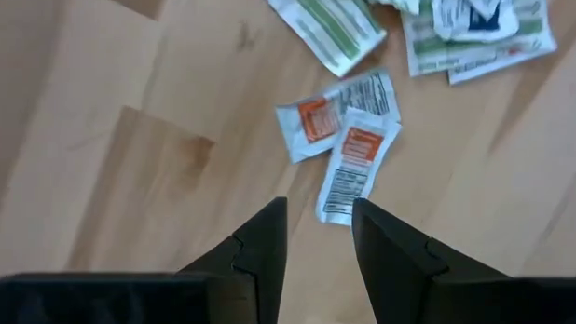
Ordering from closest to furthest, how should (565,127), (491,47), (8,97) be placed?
(8,97), (491,47), (565,127)

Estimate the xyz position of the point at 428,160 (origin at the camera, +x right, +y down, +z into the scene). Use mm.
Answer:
(83, -1, 178)

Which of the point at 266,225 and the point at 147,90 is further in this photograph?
the point at 147,90

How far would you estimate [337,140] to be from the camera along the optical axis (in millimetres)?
160

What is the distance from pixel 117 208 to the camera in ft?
0.485

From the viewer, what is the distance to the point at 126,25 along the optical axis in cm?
13.3

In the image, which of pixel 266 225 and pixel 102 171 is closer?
pixel 266 225

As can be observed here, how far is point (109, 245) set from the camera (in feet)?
0.494

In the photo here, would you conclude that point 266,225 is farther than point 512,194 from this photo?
No

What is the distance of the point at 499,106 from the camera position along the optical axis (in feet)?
0.591

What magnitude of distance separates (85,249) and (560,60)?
0.290m

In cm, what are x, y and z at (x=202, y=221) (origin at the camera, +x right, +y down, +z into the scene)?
(-4.4, 3.1, 15.8)

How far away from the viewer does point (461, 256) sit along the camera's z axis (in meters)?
0.064

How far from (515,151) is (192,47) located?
0.663 ft

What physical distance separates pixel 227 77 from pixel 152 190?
0.067 m

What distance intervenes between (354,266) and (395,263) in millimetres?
120

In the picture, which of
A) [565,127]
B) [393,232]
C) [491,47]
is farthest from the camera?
[565,127]

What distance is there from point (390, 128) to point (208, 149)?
0.098 m

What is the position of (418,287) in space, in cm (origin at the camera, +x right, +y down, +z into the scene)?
(2.7, 2.6, 6.1)

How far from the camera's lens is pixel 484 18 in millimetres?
160

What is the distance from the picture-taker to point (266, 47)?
0.479 feet

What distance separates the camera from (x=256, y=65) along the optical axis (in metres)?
0.147

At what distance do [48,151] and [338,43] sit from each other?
5.63 inches
